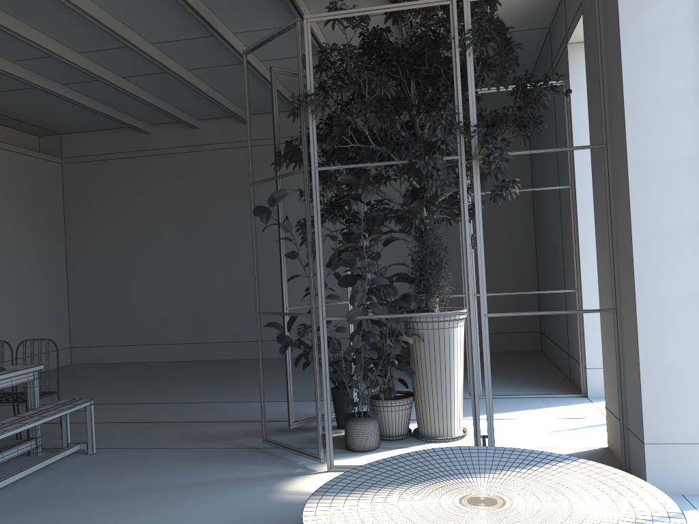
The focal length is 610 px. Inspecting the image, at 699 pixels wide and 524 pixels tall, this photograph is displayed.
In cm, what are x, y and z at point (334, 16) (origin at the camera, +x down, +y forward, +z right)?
(-182, 450, -11)

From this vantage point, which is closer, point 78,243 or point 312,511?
point 312,511

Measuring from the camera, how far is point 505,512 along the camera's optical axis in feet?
8.86

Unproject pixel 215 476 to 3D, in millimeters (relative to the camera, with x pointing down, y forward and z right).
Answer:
(1603, 4519, -1001)

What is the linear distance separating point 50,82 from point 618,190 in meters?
7.58

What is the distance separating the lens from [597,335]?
637cm

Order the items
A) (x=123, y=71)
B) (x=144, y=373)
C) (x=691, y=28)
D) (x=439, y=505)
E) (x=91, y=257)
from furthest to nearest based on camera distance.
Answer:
(x=91, y=257) → (x=144, y=373) → (x=123, y=71) → (x=691, y=28) → (x=439, y=505)

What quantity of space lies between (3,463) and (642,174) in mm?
5454

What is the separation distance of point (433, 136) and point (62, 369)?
29.4 feet

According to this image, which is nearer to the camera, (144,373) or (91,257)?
(144,373)

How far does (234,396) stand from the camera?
24.6 feet

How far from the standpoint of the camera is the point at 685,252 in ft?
12.2

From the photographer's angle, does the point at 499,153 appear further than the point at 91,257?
No

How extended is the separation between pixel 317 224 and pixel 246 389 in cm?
408

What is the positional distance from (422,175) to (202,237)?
23.0ft

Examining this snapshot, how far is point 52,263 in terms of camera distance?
11.0 metres

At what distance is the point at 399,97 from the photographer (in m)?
5.01

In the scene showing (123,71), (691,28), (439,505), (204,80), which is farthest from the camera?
(204,80)

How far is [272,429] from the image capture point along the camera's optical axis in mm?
5798

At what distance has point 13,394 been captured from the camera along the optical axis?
5.80 meters

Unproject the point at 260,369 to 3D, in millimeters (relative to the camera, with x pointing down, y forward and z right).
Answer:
(911, 5131, -755)

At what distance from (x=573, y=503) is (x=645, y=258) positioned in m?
1.71

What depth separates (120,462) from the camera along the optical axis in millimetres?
4986
